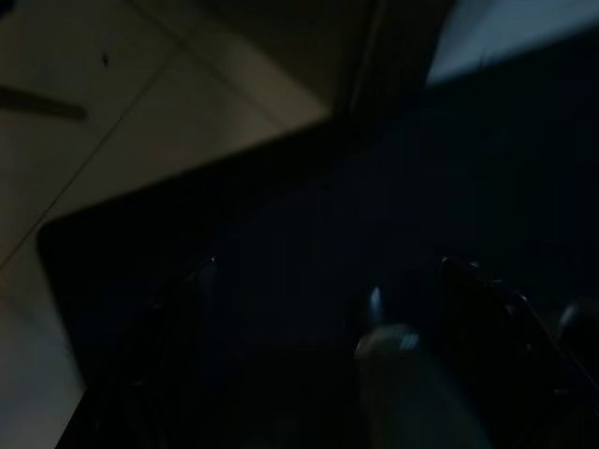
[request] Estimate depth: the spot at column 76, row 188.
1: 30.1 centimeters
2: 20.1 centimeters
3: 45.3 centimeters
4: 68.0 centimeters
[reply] 4
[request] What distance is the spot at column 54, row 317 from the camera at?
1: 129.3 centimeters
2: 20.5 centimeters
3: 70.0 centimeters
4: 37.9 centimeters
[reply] 3
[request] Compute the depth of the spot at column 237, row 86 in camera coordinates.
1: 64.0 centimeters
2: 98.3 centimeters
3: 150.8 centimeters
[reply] 1
